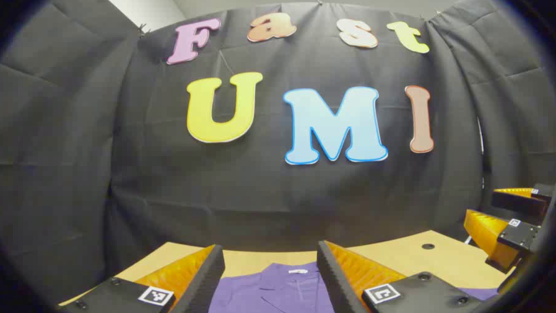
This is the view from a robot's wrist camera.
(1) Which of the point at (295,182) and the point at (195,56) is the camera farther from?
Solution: the point at (195,56)
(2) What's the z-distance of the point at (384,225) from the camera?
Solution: about 72.2 cm
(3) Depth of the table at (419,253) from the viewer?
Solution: about 47.1 cm
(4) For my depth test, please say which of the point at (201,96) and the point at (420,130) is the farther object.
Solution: the point at (201,96)
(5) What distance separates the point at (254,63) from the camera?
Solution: about 84.9 cm
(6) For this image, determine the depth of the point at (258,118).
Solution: about 79.8 cm
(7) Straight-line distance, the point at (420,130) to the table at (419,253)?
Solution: about 58.0 cm
